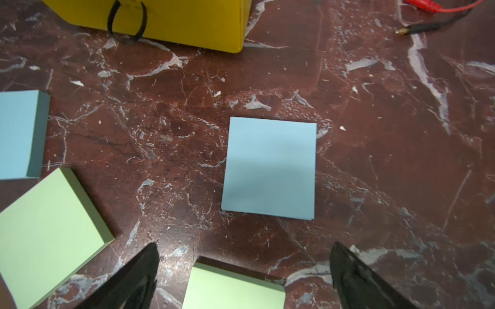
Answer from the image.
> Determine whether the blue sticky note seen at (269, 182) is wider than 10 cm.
no
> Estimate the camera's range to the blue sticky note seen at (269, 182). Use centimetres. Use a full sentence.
From the viewpoint of this photo, the blue sticky note seen at (269, 182) is 15.0 cm away.
